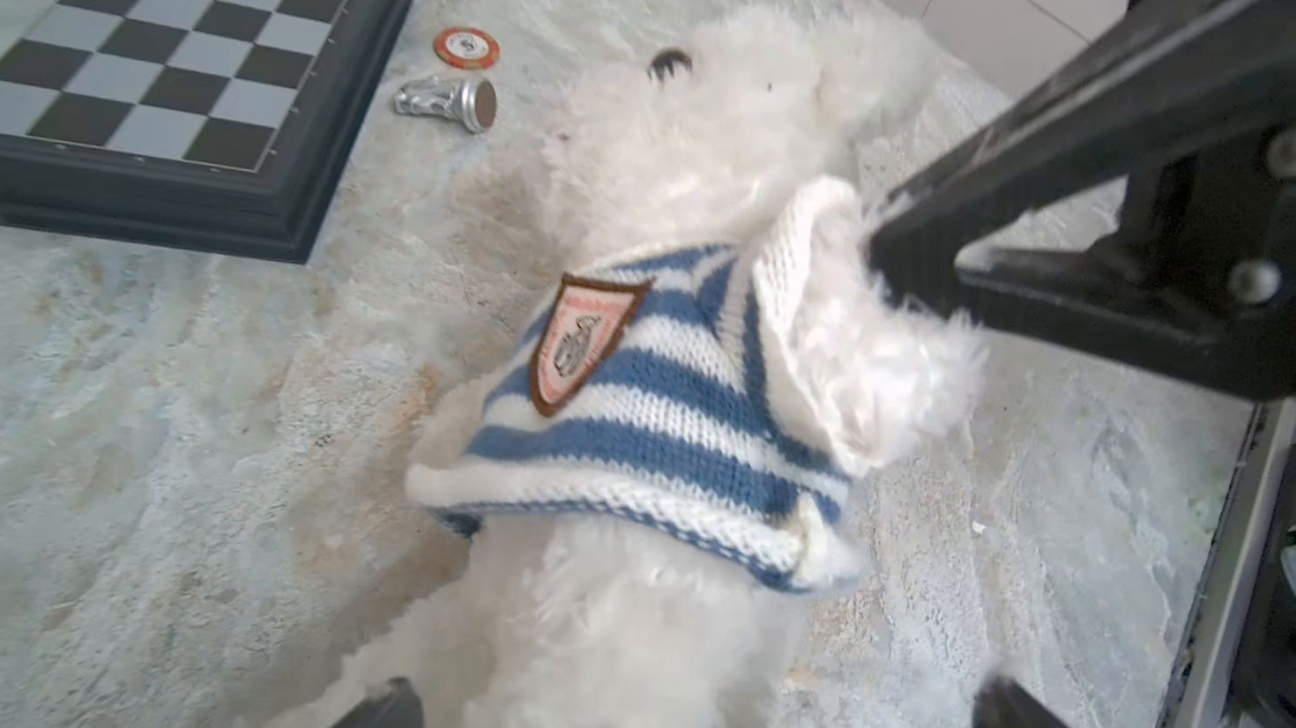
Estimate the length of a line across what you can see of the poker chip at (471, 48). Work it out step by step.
Actual span ≈ 4.0 cm
Edge pixels: (435, 48), (499, 48)
Span in the image = 499 - 435 = 64 px
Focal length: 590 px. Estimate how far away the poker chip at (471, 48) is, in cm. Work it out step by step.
Depth = focal length * actual span / span in the image = 590 * 4.0 / 64 = 36.9 cm
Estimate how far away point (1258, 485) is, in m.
0.343
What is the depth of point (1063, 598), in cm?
28.5
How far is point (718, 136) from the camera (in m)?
0.184
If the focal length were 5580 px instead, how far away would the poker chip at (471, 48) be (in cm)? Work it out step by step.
Depth = focal length * actual span / span in the image = 5580 * 4.0 / 64 = 348.8 cm
